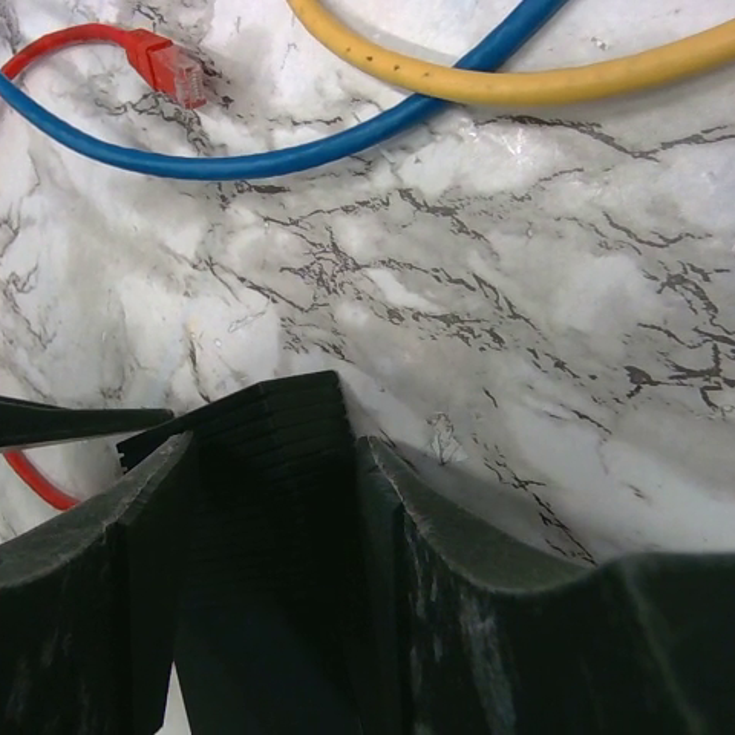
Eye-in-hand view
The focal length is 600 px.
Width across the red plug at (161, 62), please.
0.6 inches

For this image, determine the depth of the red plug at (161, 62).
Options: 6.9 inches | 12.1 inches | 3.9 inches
6.9 inches

